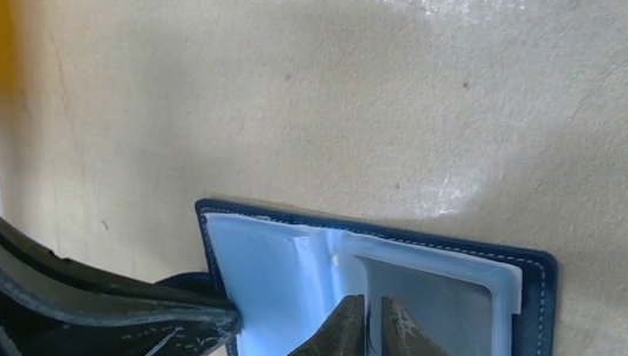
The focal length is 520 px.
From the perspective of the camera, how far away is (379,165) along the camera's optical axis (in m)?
0.176

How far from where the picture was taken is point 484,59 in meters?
0.143

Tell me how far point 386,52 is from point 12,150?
290 millimetres

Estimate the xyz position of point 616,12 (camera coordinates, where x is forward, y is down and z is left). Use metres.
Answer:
(0.119, -0.040, -0.073)

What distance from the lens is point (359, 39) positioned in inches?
6.61

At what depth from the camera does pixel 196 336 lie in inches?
8.73

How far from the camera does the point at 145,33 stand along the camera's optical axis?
0.236 m

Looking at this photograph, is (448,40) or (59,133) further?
(59,133)

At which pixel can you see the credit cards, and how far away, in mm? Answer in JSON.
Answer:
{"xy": [433, 311], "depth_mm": 170}

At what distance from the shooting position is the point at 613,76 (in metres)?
0.123

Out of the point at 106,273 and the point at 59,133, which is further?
the point at 59,133

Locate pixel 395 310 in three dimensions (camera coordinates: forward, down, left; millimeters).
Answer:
(121, 32, -20)

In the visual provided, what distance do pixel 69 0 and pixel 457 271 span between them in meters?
0.222

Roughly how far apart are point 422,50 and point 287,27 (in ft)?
0.174

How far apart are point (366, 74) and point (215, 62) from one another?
0.072m

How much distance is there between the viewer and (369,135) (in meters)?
0.175

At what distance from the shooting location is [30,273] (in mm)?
169

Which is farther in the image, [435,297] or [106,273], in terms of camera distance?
[106,273]
